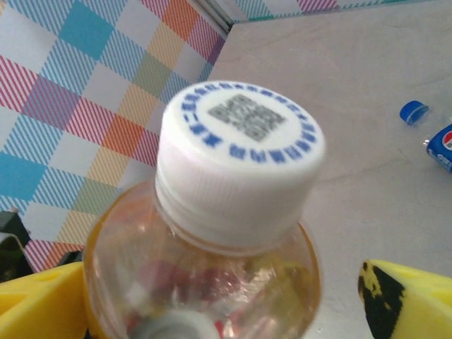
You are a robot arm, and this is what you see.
> Check whether the loose blue cap near x=413, y=111 sits less than 600 mm away from the jaw tips.
yes
